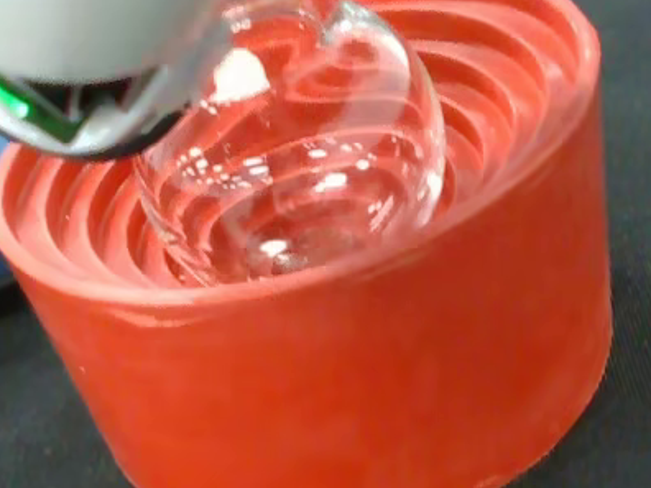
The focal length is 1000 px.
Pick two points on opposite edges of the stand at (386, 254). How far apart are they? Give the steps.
True size ~ 8.5 cm
Endpoints: (85, 400), (603, 149)
Size in the image = sqrt((603 - 85)**2 + (400 - 149)**2) = 576 px
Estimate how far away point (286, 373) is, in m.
0.130
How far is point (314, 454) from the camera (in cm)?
14.1
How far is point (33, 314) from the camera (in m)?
0.222
